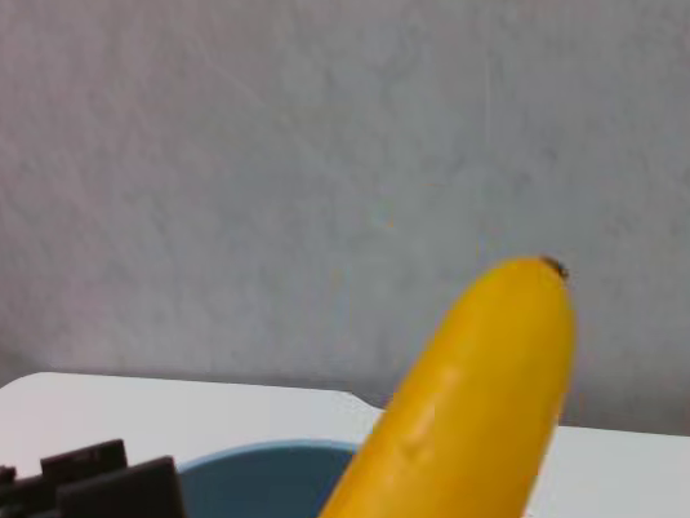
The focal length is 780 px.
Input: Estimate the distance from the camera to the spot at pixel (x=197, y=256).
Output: 716 millimetres
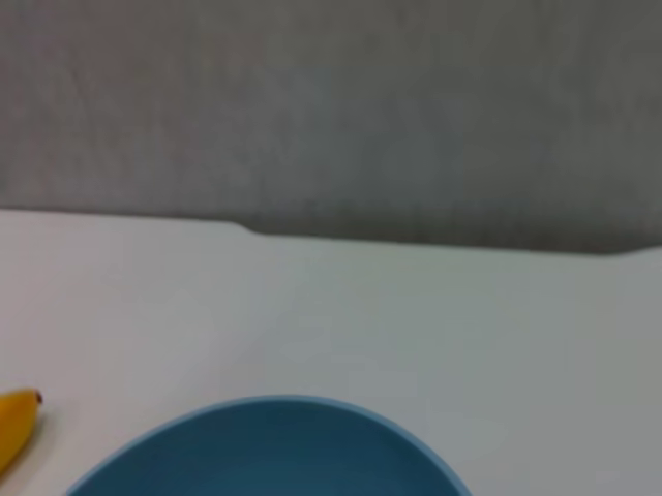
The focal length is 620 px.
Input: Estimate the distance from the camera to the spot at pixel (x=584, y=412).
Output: 353 millimetres
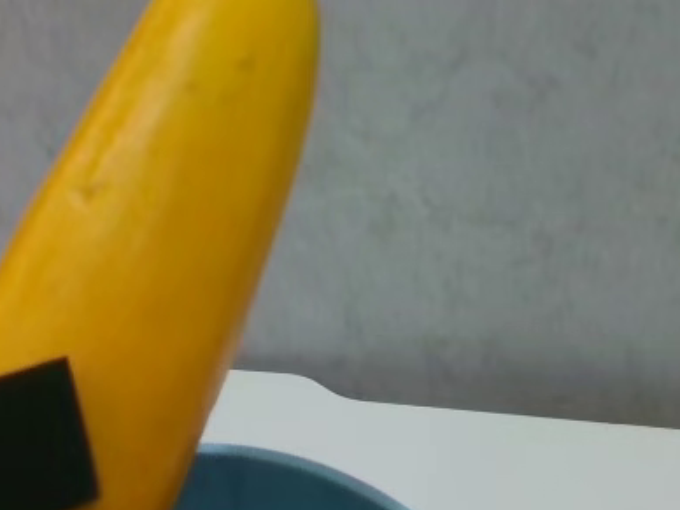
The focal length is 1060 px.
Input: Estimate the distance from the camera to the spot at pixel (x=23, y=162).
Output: 730 millimetres
